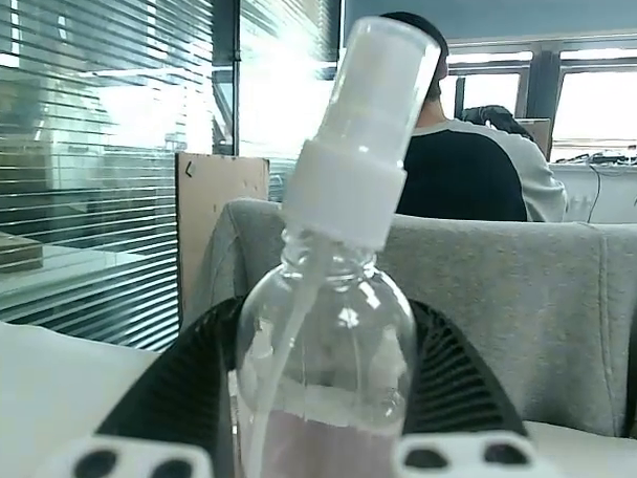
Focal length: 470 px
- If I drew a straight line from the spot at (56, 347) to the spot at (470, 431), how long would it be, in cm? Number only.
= 69
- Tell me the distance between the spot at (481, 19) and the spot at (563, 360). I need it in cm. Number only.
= 239
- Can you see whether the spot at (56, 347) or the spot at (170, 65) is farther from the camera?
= spot at (170, 65)
